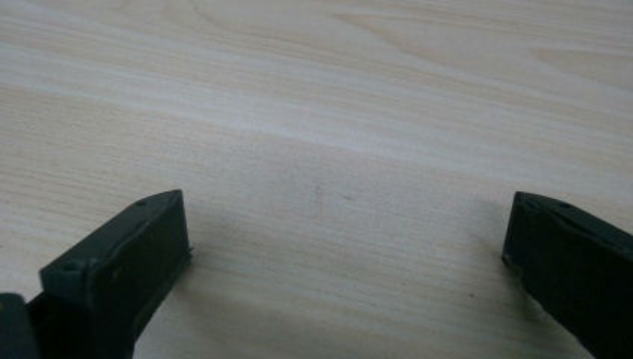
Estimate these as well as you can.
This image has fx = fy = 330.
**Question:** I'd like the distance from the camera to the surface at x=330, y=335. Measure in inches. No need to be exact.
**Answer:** Close to 4 inches.

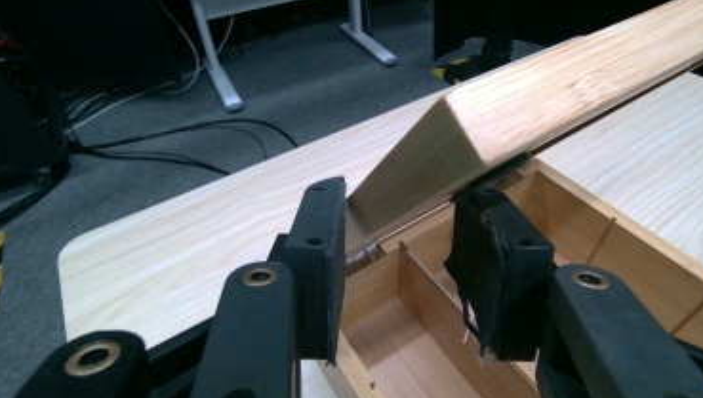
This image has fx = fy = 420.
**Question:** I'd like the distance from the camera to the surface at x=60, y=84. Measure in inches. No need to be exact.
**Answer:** Close to 76 inches.

